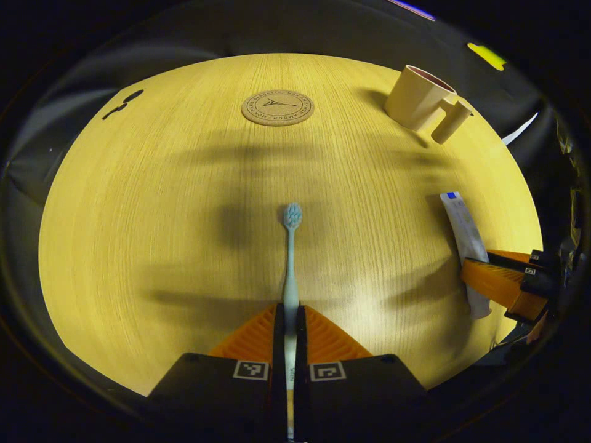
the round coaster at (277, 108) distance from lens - 8.1 inches
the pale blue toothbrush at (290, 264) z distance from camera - 5.8 inches
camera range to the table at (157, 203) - 6.1 inches
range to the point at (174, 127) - 7.5 inches
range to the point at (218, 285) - 5.5 inches
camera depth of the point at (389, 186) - 7.0 inches
